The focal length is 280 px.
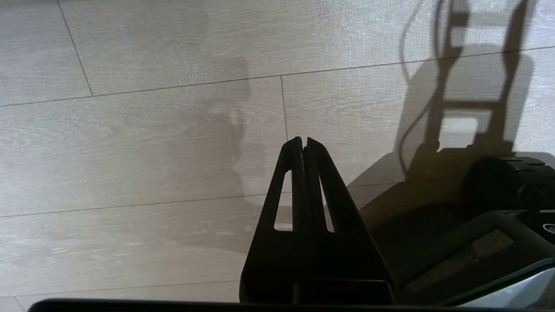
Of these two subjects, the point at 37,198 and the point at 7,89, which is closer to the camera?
the point at 7,89

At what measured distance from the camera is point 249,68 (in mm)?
407

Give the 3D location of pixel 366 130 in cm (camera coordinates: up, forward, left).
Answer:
(4.5, 44.4, -13.7)

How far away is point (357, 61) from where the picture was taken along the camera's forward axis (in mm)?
402

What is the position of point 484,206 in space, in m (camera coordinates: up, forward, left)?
(-0.072, 0.424, -0.312)

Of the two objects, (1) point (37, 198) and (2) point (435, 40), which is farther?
(1) point (37, 198)

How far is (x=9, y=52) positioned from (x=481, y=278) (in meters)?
0.651

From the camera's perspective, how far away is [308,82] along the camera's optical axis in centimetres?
41.5

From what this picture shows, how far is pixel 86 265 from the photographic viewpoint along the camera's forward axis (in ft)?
1.855

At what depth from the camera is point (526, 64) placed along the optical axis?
0.401 meters

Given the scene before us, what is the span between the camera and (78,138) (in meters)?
0.455

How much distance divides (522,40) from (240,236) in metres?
0.533

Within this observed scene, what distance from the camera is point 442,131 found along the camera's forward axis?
1.456 ft

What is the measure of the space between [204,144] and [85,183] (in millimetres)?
231

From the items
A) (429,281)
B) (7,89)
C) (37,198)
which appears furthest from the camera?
(37,198)

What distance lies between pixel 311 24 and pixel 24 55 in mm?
414

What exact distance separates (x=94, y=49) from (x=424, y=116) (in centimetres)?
49.8

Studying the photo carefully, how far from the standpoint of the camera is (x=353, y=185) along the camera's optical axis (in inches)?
19.10

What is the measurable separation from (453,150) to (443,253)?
0.705ft

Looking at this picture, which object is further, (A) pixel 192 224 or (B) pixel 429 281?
(A) pixel 192 224

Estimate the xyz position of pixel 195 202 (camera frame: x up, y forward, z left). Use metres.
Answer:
(-0.077, 0.501, 0.148)

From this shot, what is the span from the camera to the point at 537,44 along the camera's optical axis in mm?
390

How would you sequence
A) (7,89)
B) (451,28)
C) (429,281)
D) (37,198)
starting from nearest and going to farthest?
(429,281) < (451,28) < (7,89) < (37,198)
